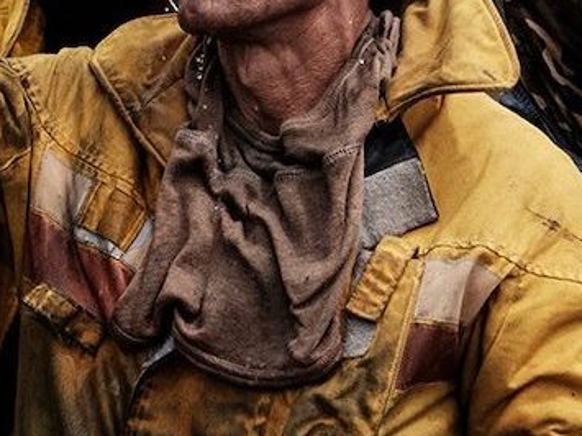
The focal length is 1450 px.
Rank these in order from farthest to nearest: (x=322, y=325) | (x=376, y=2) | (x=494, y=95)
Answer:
(x=494, y=95)
(x=376, y=2)
(x=322, y=325)

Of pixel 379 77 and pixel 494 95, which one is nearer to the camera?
pixel 379 77

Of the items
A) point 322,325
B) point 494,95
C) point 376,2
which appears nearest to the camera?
point 322,325

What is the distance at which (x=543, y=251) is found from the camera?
186 centimetres

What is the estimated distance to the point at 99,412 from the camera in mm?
1899

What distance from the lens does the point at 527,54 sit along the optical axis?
313cm

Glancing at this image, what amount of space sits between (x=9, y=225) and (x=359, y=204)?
50 cm

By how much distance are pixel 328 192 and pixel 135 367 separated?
1.12 feet

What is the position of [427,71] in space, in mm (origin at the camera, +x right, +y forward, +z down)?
(183, 1965, -199)

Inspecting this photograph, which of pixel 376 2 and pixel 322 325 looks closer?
pixel 322 325

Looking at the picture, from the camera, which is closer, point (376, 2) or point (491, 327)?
point (491, 327)

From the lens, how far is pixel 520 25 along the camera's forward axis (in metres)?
3.19

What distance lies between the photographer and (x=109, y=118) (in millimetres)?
2012

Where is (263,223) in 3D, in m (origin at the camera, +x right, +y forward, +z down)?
(-0.04, 1.87, 0.01)

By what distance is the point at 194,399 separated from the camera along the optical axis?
185 centimetres

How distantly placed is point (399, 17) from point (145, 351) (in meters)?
0.65

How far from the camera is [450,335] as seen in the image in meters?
1.84

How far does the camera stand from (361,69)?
1995 mm

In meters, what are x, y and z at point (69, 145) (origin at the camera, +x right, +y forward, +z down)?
(-0.31, 1.98, -0.10)

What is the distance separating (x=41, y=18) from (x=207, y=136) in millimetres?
871

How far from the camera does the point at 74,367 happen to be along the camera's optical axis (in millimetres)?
1906

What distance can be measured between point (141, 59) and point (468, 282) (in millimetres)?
572

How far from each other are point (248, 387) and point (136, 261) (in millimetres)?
242
